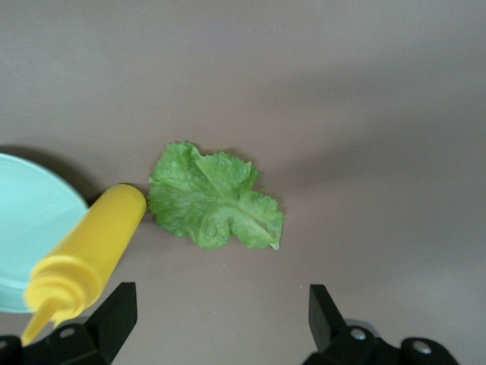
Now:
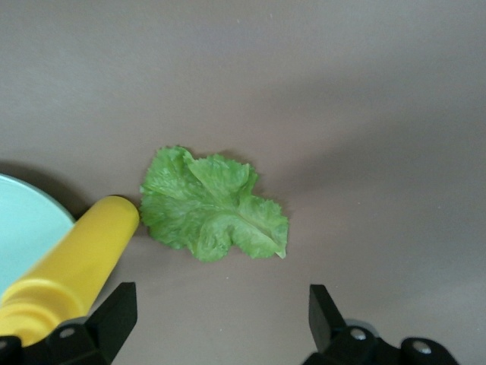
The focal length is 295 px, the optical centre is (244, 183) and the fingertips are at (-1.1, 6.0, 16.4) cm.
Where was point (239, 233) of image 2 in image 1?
[238, 225]
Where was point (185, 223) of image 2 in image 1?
[189, 213]
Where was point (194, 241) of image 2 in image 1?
[195, 230]
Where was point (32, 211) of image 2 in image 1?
[47, 193]
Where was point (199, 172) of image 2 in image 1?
[205, 168]
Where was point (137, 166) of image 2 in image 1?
[147, 158]
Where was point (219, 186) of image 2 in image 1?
[223, 181]
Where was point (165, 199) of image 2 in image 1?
[172, 190]
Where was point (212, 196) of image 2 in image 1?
[215, 190]
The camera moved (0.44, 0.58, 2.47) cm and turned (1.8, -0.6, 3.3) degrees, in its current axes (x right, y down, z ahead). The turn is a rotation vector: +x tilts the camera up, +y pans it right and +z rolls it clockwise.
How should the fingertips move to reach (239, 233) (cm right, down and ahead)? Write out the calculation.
Match in image 1: (238, 225)
Lens distortion: small
Corrected for the turn = (238, 225) rotated by (-1.8, 0.6, -3.3) degrees = (244, 235)
Shift in x = 244 - 239 = 5 px, too small to triangulate
Estimated depth ≈ 29.9 cm
Right of the camera = (x - centre x) × depth / focal length = (239 - 244) × 29.9 / 295 = -0.5 cm
Down from the camera = (y - centre y) × depth / focal length = (233 - 183) × 29.9 / 295 = 5.1 cm
Offset = (right, down, depth) - fingertips = (-0.5, 5.1, 29.9) - (-1.1, 6.0, 16.4) = (0.6, -0.9, 13.5) cm
Between the fingers? no
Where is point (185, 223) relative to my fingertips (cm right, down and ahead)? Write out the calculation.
Match in image 1: (189, 213)
Lens distortion: small
Corrected for the turn = (189, 213) rotated by (-1.8, 0.6, -3.3) degrees = (194, 225)
Shift in x = 194 - 185 = 9 px, too small to triangulate
Estimated depth ≈ 30.4 cm
Right of the camera = (x - centre x) × depth / focal length = (185 - 244) × 30.4 / 295 = -6.1 cm
Down from the camera = (y - centre y) × depth / focal length = (223 - 183) × 30.4 / 295 = 4.1 cm
Offset = (right, down, depth) - fingertips = (-6.1, 4.1, 30.4) - (-1.1, 6.0, 16.4) = (-5.0, -1.9, 14.0) cm
Between the fingers? no
